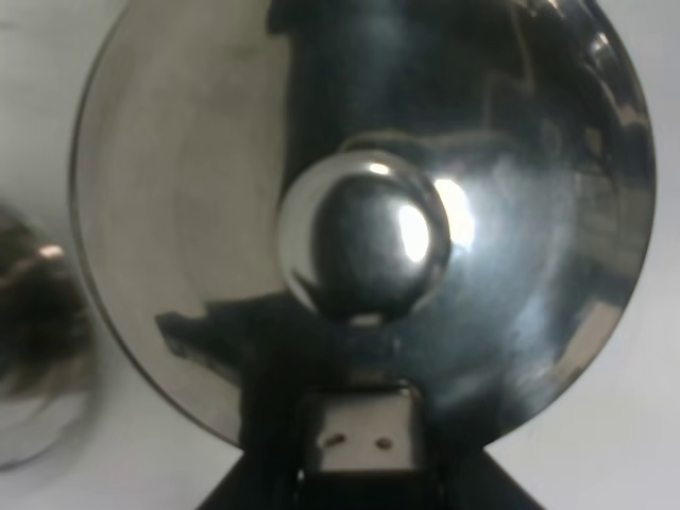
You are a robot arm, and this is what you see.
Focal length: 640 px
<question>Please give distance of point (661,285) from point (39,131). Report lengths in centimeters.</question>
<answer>About 18 cm apart.</answer>
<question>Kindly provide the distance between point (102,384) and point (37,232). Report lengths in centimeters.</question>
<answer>Around 5 cm, point to point.</answer>
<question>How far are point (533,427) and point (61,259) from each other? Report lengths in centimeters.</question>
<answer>roughly 15 cm</answer>
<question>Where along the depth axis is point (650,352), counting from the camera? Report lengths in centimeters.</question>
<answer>Looks like 18 cm.</answer>
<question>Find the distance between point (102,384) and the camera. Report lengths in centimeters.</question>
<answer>Somewhere near 20 cm.</answer>
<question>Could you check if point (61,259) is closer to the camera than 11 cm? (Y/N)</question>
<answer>N.</answer>
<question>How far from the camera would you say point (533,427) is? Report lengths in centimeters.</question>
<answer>The camera is 18 cm from point (533,427).</answer>
